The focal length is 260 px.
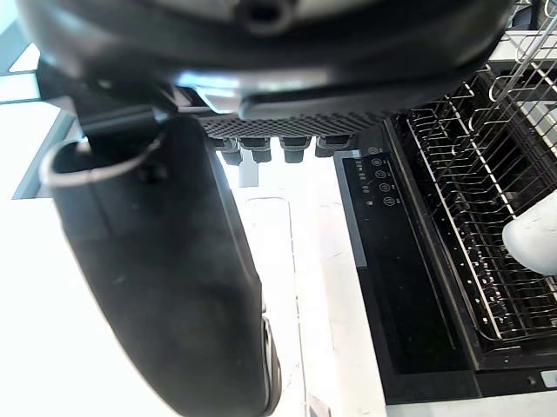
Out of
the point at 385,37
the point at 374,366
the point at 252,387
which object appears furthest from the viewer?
the point at 374,366

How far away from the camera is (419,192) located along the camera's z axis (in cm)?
38.9

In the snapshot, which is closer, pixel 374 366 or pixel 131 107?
pixel 131 107

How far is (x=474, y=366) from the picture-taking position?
273mm

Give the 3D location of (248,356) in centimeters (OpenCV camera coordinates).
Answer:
(-0.8, 3.4, 6.1)

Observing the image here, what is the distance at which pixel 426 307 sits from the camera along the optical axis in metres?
0.302

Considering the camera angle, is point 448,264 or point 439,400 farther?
point 448,264

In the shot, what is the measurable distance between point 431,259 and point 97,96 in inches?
14.51

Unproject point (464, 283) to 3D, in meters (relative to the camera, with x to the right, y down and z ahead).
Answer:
(0.222, 0.087, 0.322)

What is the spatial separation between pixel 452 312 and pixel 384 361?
0.342 ft

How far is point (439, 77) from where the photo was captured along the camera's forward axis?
5.1 centimetres

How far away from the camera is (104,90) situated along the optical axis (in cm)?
4.8

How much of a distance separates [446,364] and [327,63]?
1.102ft

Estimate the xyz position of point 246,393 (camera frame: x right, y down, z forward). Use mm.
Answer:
(-9, 44, 63)

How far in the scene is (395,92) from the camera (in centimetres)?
5.3

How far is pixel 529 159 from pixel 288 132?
1.695 feet

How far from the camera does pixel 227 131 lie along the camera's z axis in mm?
88

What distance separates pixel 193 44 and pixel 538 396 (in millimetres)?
403

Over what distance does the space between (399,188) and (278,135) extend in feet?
1.136

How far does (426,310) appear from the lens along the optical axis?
0.987 ft

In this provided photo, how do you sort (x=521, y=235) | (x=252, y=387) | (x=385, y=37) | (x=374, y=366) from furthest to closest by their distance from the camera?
(x=521, y=235) → (x=374, y=366) → (x=252, y=387) → (x=385, y=37)

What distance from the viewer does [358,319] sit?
0.845ft

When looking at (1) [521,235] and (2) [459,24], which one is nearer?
(2) [459,24]
